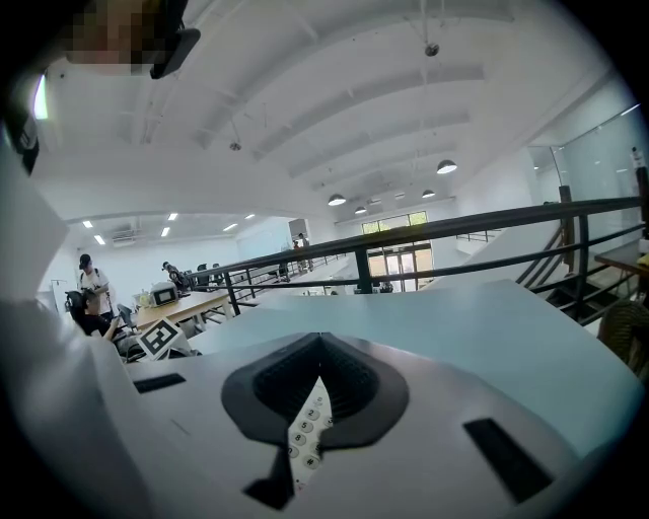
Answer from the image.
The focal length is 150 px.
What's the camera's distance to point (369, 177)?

The camera is 5.59 metres from point (369, 177).

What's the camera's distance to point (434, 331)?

The camera is 0.32 metres from point (434, 331).

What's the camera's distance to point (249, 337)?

The camera is 0.48 metres from point (249, 337).

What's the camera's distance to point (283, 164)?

The camera is 4.54 metres from point (283, 164).

